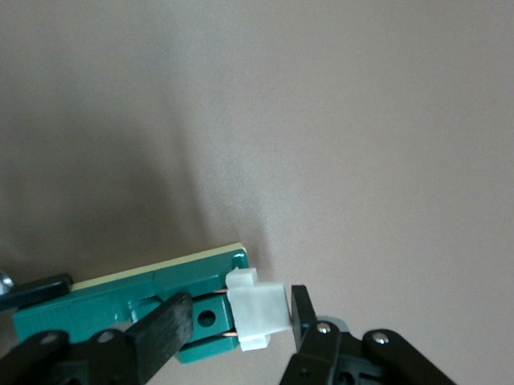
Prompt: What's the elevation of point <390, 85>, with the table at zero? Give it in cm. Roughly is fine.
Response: 0 centimeters

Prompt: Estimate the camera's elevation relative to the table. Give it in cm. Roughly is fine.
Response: 20 centimeters

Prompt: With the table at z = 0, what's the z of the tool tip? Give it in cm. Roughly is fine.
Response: 4 centimeters

